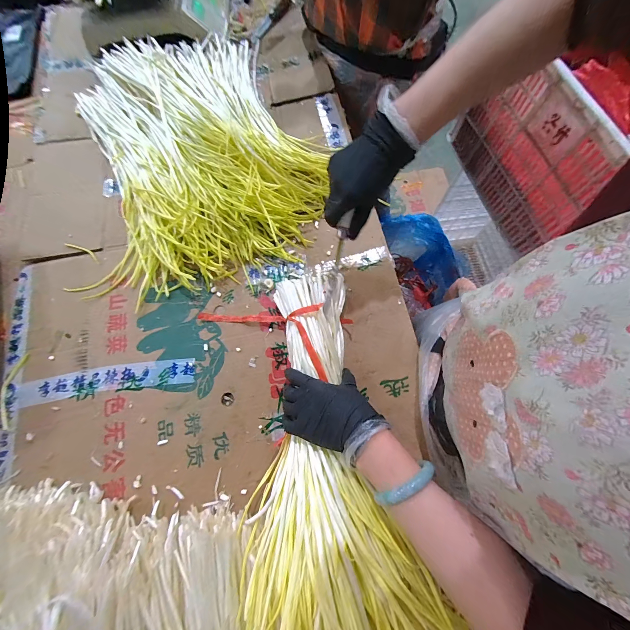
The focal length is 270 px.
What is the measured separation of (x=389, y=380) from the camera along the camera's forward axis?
0.424 m

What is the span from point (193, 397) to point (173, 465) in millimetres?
96

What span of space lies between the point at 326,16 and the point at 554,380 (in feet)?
2.513

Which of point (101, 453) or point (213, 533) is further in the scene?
point (101, 453)

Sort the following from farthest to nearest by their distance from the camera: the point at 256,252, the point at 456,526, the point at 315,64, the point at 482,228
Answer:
the point at 482,228
the point at 315,64
the point at 256,252
the point at 456,526

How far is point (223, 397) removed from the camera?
1.400 ft

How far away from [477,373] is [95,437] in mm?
516

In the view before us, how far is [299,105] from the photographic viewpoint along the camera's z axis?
1.984ft

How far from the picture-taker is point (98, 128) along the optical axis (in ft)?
1.844

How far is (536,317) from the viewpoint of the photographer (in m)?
0.180

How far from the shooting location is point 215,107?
553mm

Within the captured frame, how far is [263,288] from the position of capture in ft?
1.567

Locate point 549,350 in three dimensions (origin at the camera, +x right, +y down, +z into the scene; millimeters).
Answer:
(147, 22, 171)

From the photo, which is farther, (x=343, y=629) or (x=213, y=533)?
(x=213, y=533)

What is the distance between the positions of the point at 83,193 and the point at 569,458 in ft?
2.601

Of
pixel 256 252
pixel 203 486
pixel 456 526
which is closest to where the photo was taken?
pixel 456 526

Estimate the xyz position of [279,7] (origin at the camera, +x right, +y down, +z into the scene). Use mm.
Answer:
(-89, -780, 693)

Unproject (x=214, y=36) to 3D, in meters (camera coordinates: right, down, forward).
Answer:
(-0.228, -0.633, 0.620)

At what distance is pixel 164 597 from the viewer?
12.16 inches

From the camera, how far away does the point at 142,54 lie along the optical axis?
560mm

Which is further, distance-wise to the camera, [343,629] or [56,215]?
[56,215]

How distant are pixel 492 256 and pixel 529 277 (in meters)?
1.352

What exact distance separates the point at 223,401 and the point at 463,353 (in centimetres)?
34.1
